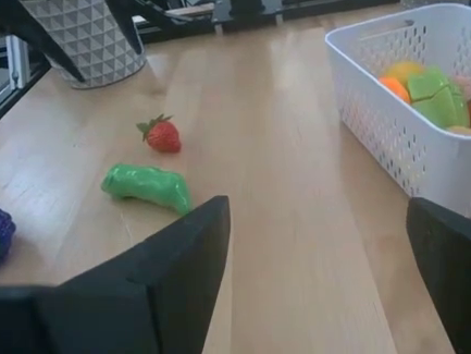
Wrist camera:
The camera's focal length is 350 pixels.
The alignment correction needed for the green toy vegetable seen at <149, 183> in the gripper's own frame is 13 cm to the left and 7 cm down.
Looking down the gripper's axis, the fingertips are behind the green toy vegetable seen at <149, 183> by 17 cm.
